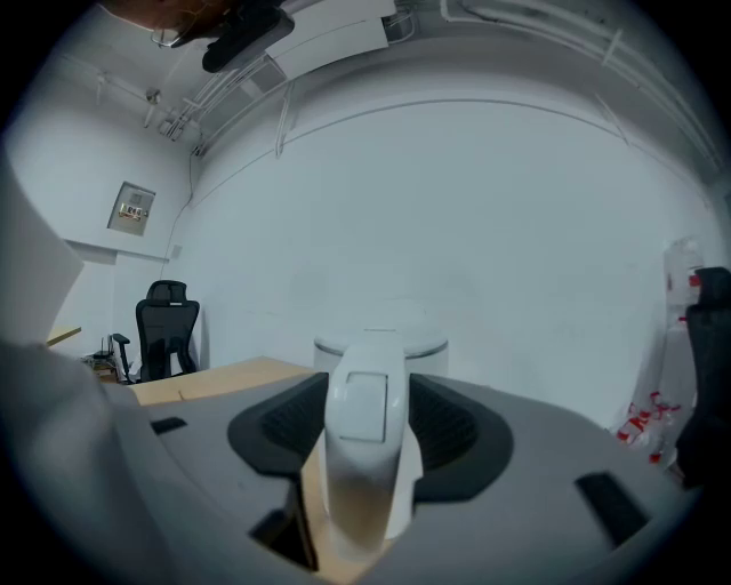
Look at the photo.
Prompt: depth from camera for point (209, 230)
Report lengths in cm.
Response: Approx. 109.6cm

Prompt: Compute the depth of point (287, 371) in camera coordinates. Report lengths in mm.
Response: Approx. 640mm

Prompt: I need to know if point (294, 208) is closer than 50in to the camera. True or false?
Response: True

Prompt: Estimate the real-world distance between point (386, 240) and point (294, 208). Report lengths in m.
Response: Approx. 0.526m

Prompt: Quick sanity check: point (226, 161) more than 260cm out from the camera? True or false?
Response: False

